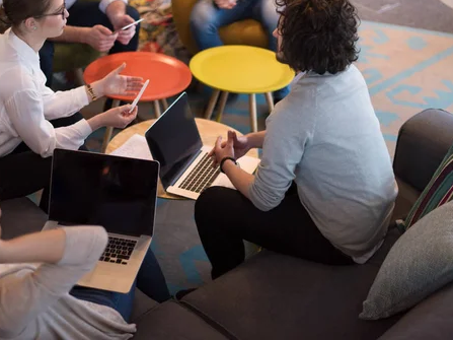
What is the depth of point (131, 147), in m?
2.365
